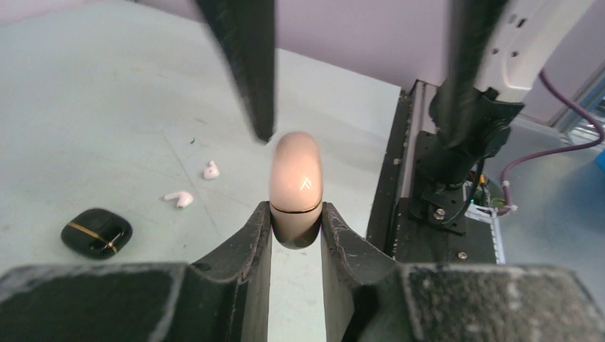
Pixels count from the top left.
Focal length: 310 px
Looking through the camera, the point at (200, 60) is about 22.6 inches away.
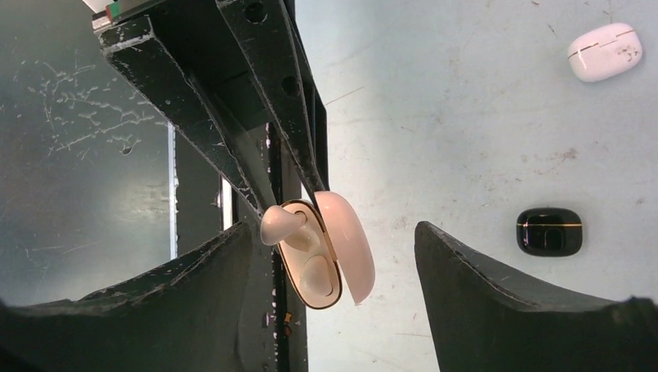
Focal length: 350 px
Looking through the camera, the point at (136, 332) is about 2.5 inches away.
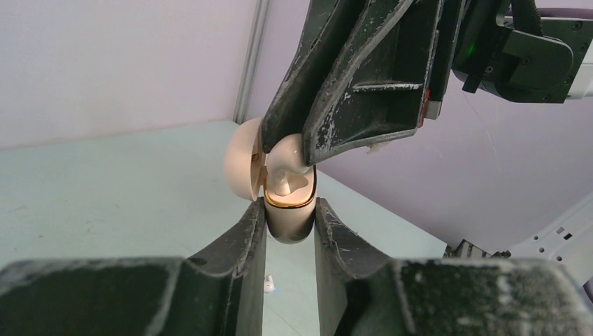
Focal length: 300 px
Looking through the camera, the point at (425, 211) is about 28.8 inches away.
